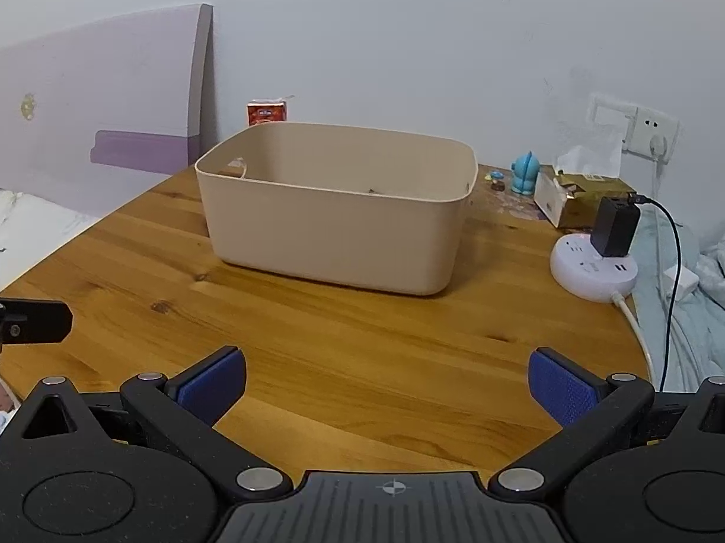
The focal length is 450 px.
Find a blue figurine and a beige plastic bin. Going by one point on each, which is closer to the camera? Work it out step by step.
Blue figurine: pixel (523, 167), depth ≈ 68.8 cm
Beige plastic bin: pixel (339, 204), depth ≈ 39.5 cm
Depths: 39.5 < 68.8
Answer: beige plastic bin
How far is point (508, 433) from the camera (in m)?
0.319
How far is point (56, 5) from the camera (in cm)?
90.1
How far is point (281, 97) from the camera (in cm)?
86.9
